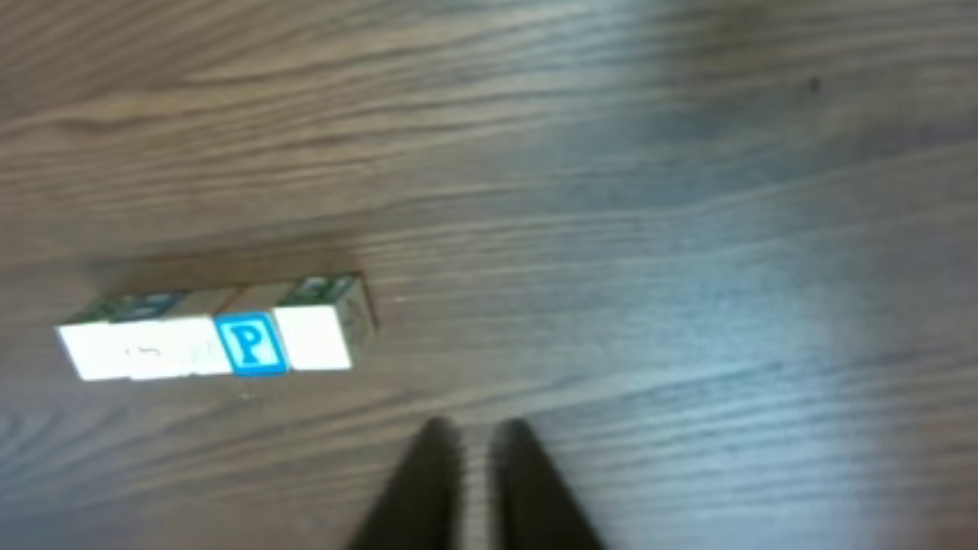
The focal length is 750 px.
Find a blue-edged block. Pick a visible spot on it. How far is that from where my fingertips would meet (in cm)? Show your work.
Where the fingertips would meet: at (470, 459), depth ≈ 9.5 cm
Blue-edged block: at (250, 336), depth ≈ 32.4 cm
Forward = object depth - fingertip depth = 32.4 - 9.5 = 22.9 cm
Right of the fingertips ≈ -9.5 cm
Down from the fingertips ≈ 3.1 cm
Total distance = √(forward² + right² + down²) = √(22.9² + (-9.5)² + 3.1²) = 25.0 cm
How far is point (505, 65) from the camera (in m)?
0.282
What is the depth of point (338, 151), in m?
0.315
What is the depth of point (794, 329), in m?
0.287
